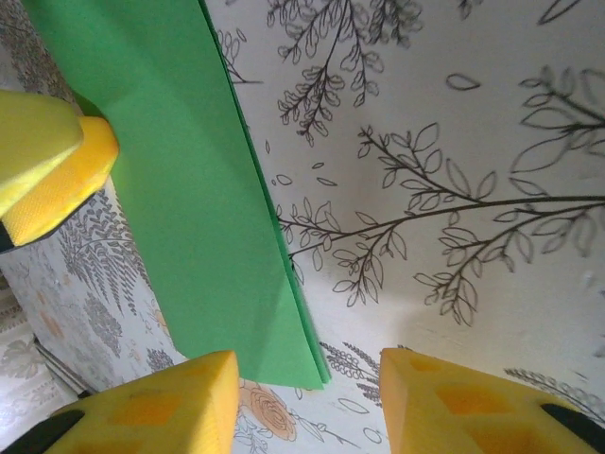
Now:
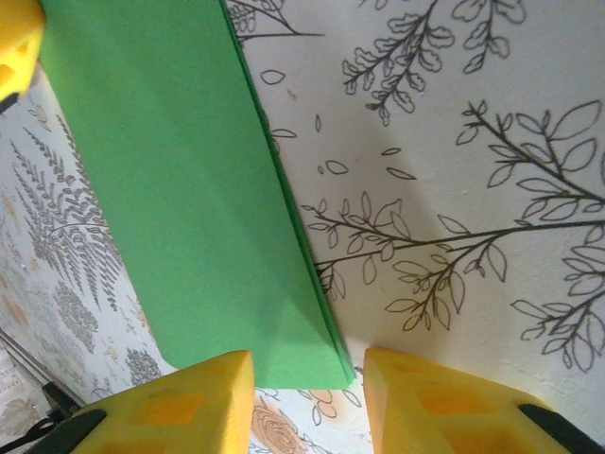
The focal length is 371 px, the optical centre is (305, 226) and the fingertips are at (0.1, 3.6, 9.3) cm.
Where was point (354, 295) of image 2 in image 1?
[309, 281]
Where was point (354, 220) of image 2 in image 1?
[301, 220]
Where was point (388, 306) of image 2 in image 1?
[334, 288]
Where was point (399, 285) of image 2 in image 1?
[339, 269]
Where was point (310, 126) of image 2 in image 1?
[262, 149]
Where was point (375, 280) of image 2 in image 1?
[322, 267]
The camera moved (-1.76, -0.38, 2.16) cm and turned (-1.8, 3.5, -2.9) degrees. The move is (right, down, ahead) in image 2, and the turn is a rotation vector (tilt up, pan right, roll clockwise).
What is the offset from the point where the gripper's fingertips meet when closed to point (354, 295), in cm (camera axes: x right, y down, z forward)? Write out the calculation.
In image 1: (309, 281)
Lens distortion: small
With the camera's turn undone = (309, 281) rotated by (1.8, -3.5, 2.9) degrees = (284, 269)
Parallax in x = 284 - 354 = -70 px
Pixels from centre = 284 - 305 = -21 px
Depth = (focal length * move right - pixels from centre * move ahead) / parallax = (371 * (-1.76) - (-21) * 2.16) / (-70) = (-652.96 - (-45.36)) / (-70) = -607.6 / (-70) = 8.7 cm
Right of the camera = (x - centre x) * depth / focal length = (354 - 305) * 8.7 / 371 = 1.1 cm
Down from the camera = (y - centre y) * depth / focal length = (295 - 226) * 8.7 / 371 = 1.6 cm
From the fingertips = (right, down, depth) - fingertips = (1.1, 1.6, 8.7) - (0.1, 3.6, 9.3) = (1.0, -2.0, -0.6) cm
Would closing now pinch that exact spot? no
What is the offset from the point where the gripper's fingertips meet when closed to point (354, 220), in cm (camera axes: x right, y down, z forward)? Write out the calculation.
In image 1: (301, 220)
Lens distortion: small
With the camera's turn undone = (301, 220) rotated by (1.8, -3.5, 2.9) degrees = (279, 208)
Parallax in x = 279 - 354 = -75 px
Pixels from centre = 279 - 305 = -26 px
Depth = (focal length * move right - pixels from centre * move ahead) / parallax = (371 * (-1.76) - (-26) * 2.16) / (-75) = (-652.96 - (-56.16)) / (-75) = -596.8 / (-75) = 8.0 cm
Right of the camera = (x - centre x) * depth / focal length = (354 - 305) * 8.0 / 371 = 1.1 cm
Down from the camera = (y - centre y) * depth / focal length = (220 - 226) * 8.0 / 371 = -0.1 cm
From the fingertips = (right, down, depth) - fingertips = (1.1, -0.1, 8.0) - (0.1, 3.6, 9.3) = (1.0, -3.7, -1.3) cm
Would closing now pinch that exact spot? no
